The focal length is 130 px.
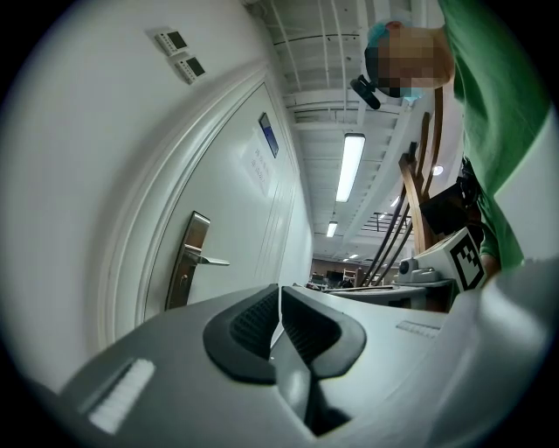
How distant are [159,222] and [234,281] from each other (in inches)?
15.41

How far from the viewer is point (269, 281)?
0.875 m

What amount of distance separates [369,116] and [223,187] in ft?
4.239

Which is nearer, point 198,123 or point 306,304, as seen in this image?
point 306,304

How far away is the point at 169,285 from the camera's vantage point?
266 mm

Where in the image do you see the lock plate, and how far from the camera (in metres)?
(186, 262), 0.310 metres

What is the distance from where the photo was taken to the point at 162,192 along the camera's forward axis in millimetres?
234

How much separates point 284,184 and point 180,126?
777 mm

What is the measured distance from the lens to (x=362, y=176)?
1.584 meters

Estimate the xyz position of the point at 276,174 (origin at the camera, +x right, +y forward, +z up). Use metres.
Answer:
(-0.021, 0.815, 0.311)

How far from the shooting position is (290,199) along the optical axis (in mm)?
1120

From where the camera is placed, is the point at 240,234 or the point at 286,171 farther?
the point at 286,171

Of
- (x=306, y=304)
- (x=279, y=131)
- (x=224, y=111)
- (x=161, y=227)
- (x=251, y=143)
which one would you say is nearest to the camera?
(x=306, y=304)

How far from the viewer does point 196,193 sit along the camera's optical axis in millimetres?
328

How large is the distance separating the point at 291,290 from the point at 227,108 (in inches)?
21.43

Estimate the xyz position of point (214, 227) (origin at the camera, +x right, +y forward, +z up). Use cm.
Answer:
(-21.5, 40.9, -1.6)

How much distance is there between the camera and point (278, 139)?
0.768 metres

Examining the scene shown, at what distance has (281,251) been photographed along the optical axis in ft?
3.410
